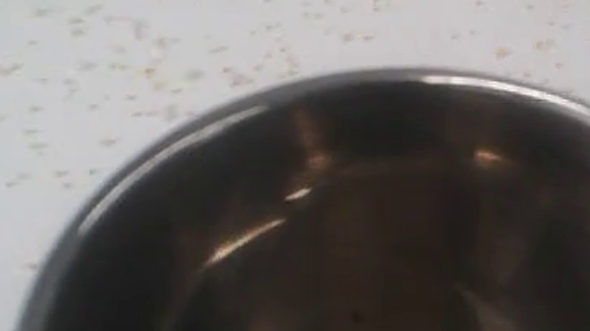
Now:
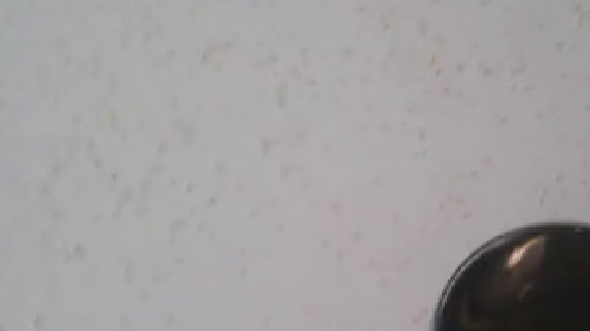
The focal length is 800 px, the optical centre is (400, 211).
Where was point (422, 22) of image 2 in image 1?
[139, 27]
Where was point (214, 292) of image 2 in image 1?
out of view
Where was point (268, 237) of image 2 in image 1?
out of view
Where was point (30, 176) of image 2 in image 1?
out of view
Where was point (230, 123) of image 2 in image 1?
out of view
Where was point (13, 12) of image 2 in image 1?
out of view
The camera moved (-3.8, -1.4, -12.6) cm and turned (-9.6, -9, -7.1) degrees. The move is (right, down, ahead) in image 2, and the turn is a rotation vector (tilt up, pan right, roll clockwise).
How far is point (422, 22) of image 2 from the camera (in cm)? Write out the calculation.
Same point in image 1: (139, 27)
Lens distortion: small
With the camera's turn undone = (139, 27) rotated by (9.6, 9, 7.1) degrees = (295, -136)
Shift in y = -136 - 22 = -158 px
Pixels from centre = -136 - 211 = -347 px
Depth = (focal length * move down - pixels from centre * move ahead) / shift = (800 * (-1.4) - (-347) * (-12.6)) / (-158) = (-1120 - 4372.2) / (-158) = -5492.2 / (-158) = 34.8 cm
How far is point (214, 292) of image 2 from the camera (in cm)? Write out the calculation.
Same point in image 1: out of view, so can't triangulate
Depth by eye ~ 28.2 cm
